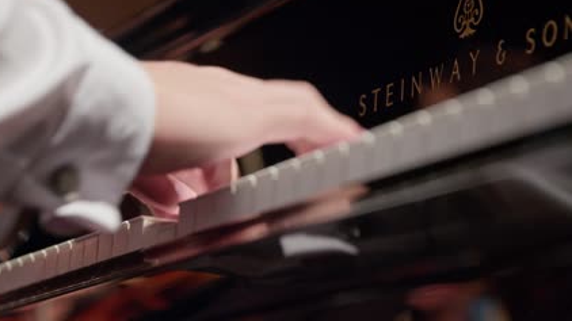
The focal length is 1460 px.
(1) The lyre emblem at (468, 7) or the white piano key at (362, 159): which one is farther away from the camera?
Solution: lyre emblem
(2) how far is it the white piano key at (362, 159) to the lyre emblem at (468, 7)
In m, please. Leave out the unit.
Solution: 0.156
